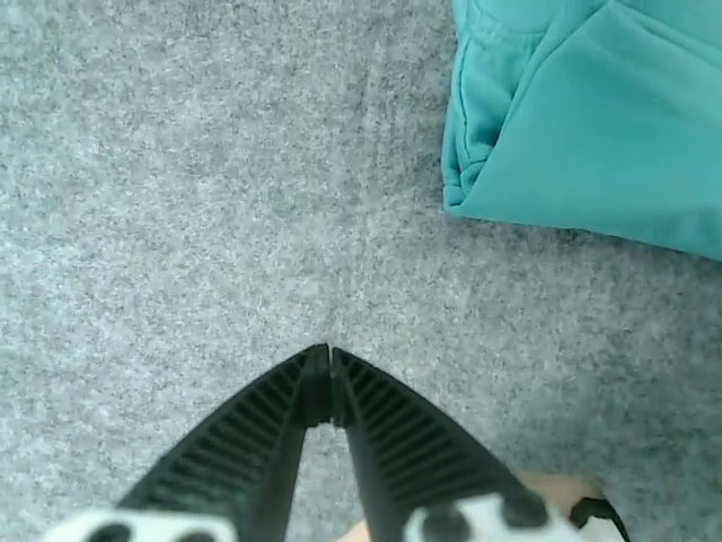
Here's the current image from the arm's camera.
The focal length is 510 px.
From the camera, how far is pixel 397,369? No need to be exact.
22cm, roughly.

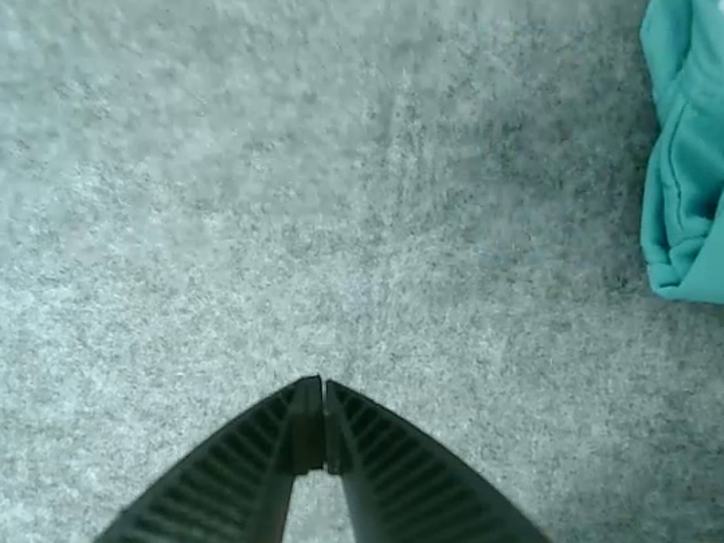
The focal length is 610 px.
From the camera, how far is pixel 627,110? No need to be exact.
21cm, roughly.

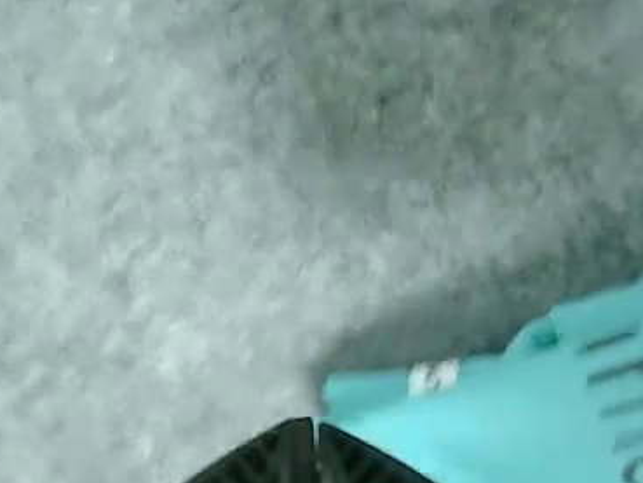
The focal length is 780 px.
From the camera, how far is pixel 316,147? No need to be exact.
17cm, roughly.

